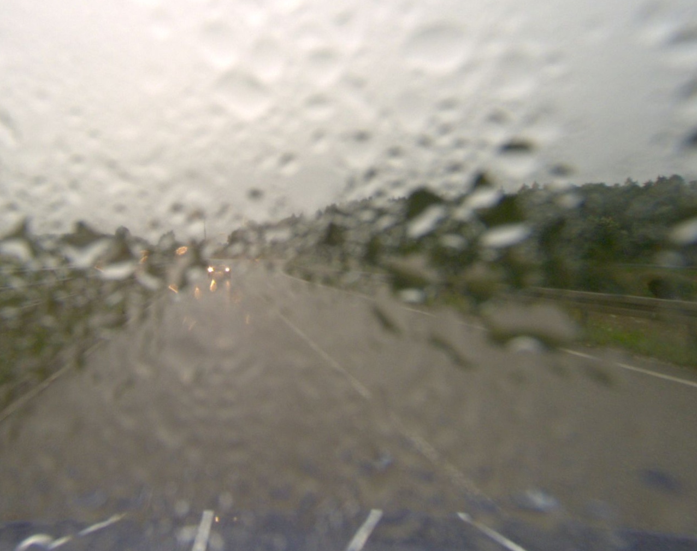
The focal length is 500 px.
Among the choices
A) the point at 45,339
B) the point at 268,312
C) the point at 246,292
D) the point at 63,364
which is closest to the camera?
the point at 63,364

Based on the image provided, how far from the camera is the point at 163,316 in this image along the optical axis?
13311 mm

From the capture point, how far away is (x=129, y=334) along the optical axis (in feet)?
32.5

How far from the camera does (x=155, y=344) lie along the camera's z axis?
29.4ft

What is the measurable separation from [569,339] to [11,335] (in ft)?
29.2

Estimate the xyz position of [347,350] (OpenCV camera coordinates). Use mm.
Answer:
(-85, 1263, 8710)

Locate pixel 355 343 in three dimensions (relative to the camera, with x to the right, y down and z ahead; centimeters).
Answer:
(6, 123, 946)

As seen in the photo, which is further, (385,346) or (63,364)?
(385,346)

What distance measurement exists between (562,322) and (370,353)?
14.4ft

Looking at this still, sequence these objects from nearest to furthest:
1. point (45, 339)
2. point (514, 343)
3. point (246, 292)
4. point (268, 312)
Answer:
point (45, 339) → point (514, 343) → point (268, 312) → point (246, 292)

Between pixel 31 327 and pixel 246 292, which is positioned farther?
pixel 246 292

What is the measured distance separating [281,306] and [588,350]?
879 cm

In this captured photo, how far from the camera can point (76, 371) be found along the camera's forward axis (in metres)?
6.70

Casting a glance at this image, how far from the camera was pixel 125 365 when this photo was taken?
718 cm

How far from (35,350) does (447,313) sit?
1051 centimetres

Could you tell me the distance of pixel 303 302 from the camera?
56.5ft

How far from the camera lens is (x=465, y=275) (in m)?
23.2

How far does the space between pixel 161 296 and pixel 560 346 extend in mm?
14707

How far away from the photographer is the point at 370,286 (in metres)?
23.2

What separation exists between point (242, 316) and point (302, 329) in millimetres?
3042

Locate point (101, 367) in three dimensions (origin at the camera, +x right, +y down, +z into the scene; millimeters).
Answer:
(-3743, 1431, 6987)

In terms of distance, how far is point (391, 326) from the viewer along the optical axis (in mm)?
11773

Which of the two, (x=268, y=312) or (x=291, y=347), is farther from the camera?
(x=268, y=312)
